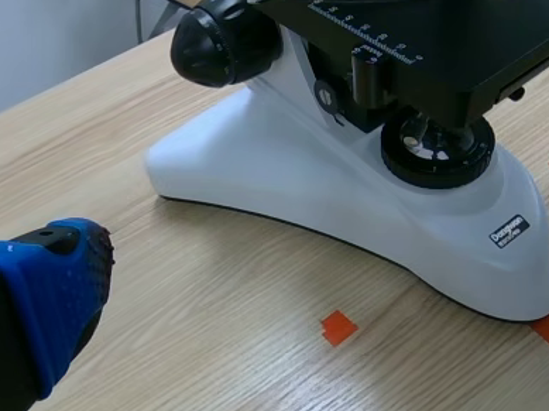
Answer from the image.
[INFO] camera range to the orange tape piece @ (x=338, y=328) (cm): 34.9
